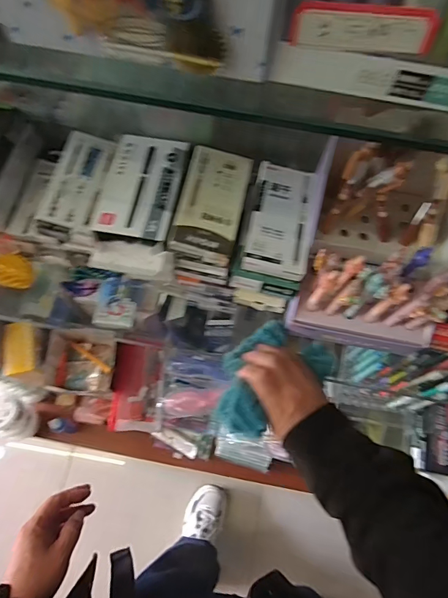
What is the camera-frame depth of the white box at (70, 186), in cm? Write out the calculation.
Edges: (91, 135), (58, 226)
True span across the view ≈ 12.0 cm
Span in the image = √((91 − 58)² + (226 − 135)²) = 97 px
Focal length ≈ 390 px
Depth = focal length × true span / span in the image = 390 × 12.0 / 97 = 48.2 cm
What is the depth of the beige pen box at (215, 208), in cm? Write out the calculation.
Edges: (223, 151), (199, 247)
True span across the view ≈ 12.1 cm
Span in the image = √((223 − 199)² + (247 − 151)²) = 99 px
Depth = focal length × true span / span in the image = 390 × 12.1 / 99 = 47.7 cm
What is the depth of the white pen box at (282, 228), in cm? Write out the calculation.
Edges: (292, 169), (269, 275)
True span across the view ≈ 13.1 cm
Span in the image = √((292 − 269)² + (275 − 169)²) = 108 px
Depth = focal length × true span / span in the image = 390 × 13.1 / 108 = 47.3 cm
